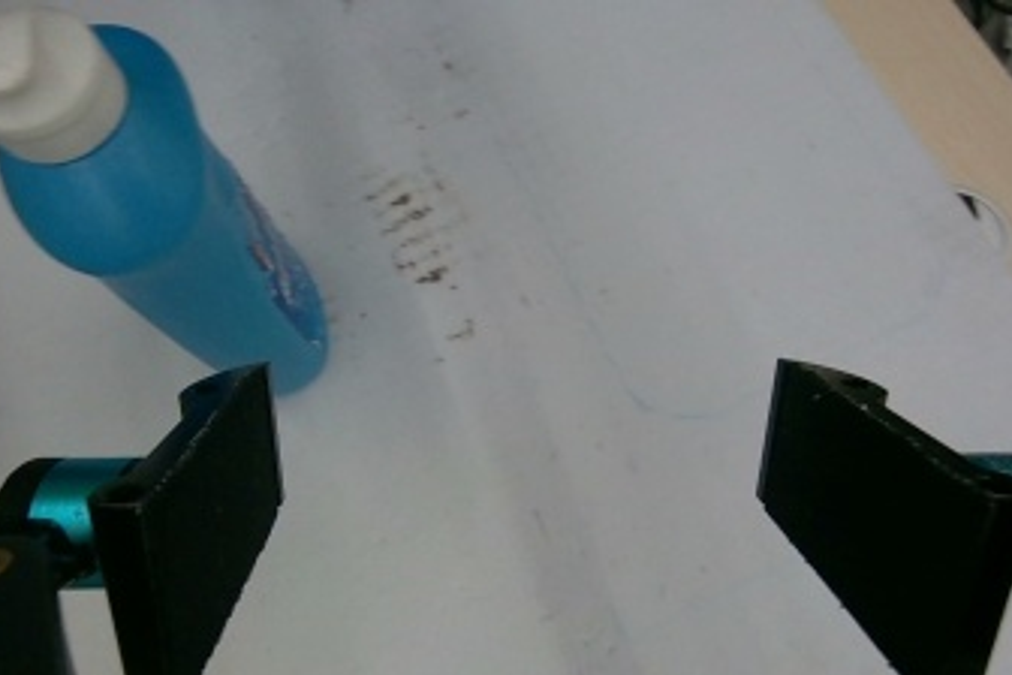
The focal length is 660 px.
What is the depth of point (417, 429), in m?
0.308
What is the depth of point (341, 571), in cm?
29.2
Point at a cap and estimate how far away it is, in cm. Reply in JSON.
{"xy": [40, 79], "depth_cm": 13.7}
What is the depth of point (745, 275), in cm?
32.5
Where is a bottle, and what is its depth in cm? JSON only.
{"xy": [140, 209], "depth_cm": 15.9}
